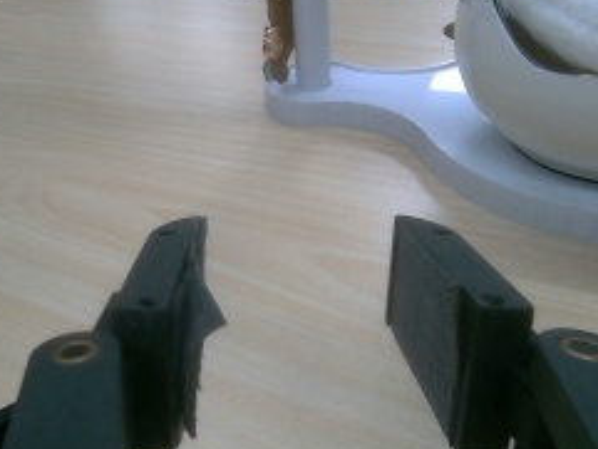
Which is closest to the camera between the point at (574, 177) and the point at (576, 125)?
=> The point at (576, 125).
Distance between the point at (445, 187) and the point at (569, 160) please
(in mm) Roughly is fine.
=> About 54 mm.
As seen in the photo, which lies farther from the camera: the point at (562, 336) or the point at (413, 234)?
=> The point at (413, 234).
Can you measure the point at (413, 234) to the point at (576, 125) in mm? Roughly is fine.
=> About 133 mm.
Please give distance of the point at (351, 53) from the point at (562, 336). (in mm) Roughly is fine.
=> About 337 mm.
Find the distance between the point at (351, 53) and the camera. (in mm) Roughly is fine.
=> About 382 mm.
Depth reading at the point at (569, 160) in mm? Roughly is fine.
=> About 217 mm.
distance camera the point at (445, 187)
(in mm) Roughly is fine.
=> About 256 mm.
